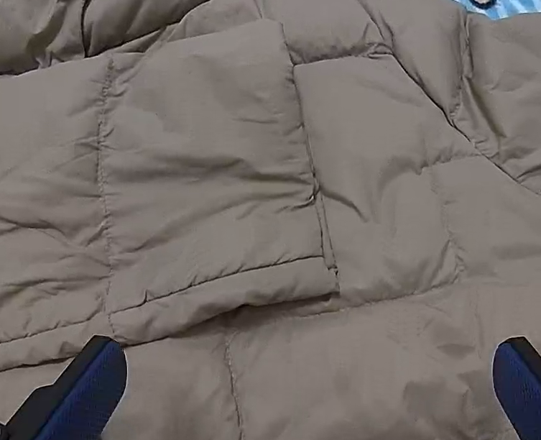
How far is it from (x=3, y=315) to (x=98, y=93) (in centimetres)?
11.1

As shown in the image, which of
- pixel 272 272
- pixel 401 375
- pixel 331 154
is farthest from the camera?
pixel 331 154

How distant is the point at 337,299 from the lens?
0.565 ft

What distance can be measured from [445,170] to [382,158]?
3.0cm

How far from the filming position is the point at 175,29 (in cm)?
22.4

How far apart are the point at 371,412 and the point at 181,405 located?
2.79 inches

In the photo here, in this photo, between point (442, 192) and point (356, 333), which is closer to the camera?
point (356, 333)

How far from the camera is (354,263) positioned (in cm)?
17.7

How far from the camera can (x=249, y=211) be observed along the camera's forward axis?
190mm

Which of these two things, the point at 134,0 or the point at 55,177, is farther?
the point at 134,0

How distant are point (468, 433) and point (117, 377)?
12.9 cm

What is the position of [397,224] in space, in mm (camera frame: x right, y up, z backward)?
(53, -2, -181)

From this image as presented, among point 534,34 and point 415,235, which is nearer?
point 415,235

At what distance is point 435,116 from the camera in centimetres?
19.9

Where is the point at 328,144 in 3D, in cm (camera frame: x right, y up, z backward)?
(2.6, 3.4, -19.7)

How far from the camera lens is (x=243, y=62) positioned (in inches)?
7.70

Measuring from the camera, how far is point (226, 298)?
16.6cm

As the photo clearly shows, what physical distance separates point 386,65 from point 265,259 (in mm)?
116

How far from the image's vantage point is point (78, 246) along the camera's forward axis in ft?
0.582

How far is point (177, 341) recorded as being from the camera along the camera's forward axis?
0.550 ft

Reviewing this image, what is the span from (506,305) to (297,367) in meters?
0.088

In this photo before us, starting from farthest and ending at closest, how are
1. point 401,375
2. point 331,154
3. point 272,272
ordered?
point 331,154 → point 272,272 → point 401,375

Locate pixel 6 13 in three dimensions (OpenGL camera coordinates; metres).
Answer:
(-0.155, 0.116, -0.201)
